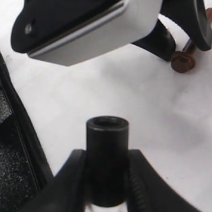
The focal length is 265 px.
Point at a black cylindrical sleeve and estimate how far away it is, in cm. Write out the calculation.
Position in the image: (107, 146)
Edges: (106, 116), (106, 207)
Size in the image = 207 - 116 = 91 px
Physical size ≈ 3.7 cm
Distance = focal length × physical size / size in the image = 265 × 3.7 / 91 = 10.8 cm
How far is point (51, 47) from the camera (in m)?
0.12
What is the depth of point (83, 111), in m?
0.24
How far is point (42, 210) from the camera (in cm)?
7.1
